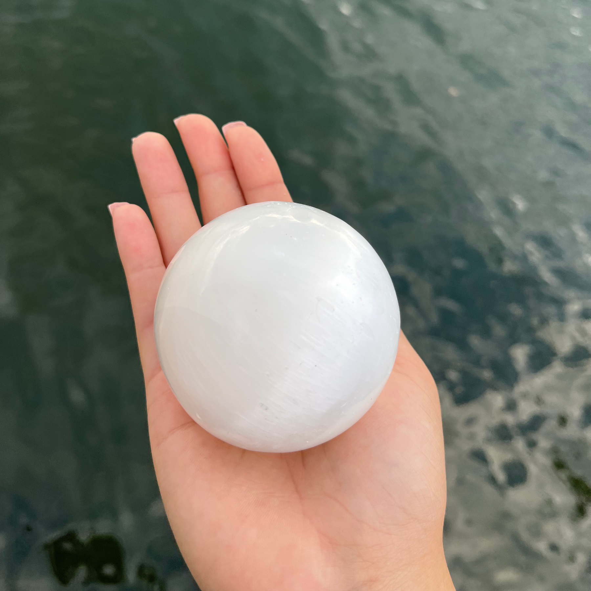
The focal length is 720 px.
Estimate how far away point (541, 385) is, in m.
0.308
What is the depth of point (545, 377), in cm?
30.9
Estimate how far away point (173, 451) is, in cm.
24.3
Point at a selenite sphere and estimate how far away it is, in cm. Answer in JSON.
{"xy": [276, 325], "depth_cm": 21.2}
